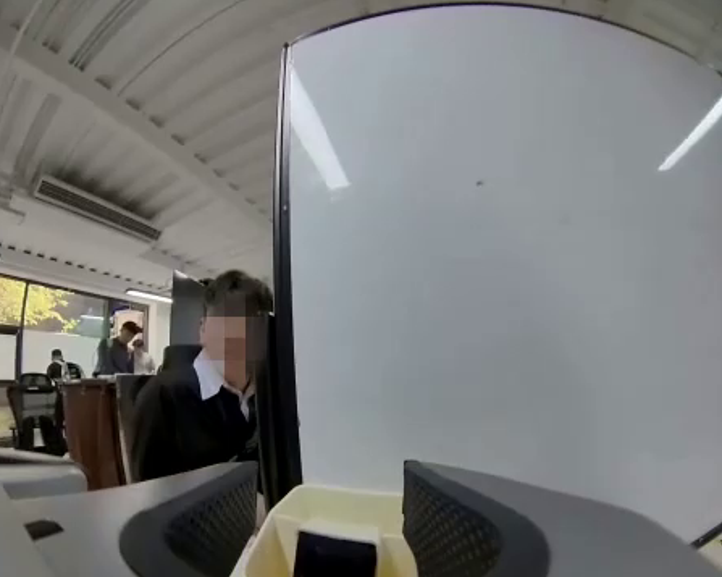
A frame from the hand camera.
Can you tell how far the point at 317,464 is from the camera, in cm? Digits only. 19.7
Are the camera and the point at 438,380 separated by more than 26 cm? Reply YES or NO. NO.
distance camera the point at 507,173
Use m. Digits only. 0.245
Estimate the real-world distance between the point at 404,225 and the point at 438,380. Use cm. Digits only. 15.4
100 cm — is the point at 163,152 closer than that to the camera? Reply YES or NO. NO.
